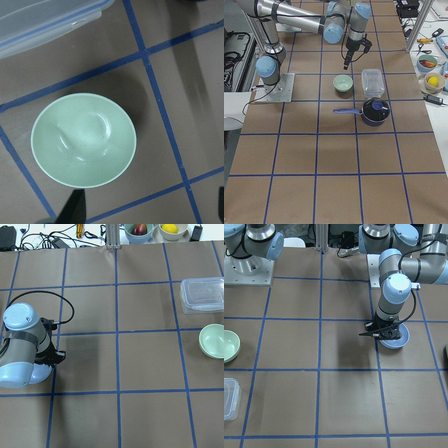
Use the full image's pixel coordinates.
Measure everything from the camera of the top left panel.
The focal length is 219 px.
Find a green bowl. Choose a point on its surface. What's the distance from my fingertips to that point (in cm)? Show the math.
Where the fingertips would meet: pixel (150, 192), depth ≈ 16.0 cm
Green bowl: pixel (83, 140), depth ≈ 33.8 cm
Ahead = object depth − fingertip depth = 33.8 − 16.0 = 17.8 cm
Right of the fingertips ≈ -9.0 cm
Down from the fingertips ≈ -1.6 cm
Distance = √(ahead² + right² + down²) = √(17.8² + (-9.0)² + (-1.6)²) = 20.0 cm
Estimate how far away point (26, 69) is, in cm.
30.3
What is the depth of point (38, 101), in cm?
31.8
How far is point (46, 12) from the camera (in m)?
0.284
